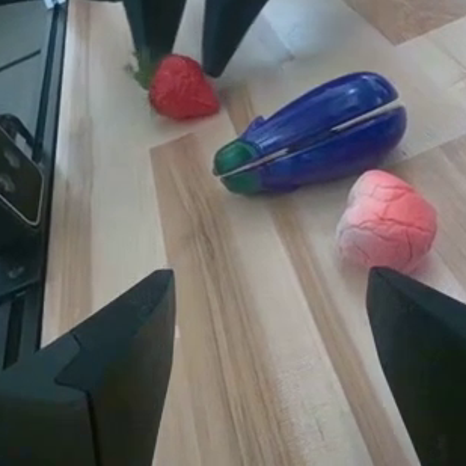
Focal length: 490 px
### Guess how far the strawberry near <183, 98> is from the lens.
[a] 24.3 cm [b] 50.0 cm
a

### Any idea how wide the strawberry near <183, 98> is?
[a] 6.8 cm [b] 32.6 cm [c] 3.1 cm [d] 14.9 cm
c

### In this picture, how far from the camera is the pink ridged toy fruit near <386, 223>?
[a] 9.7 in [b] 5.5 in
b

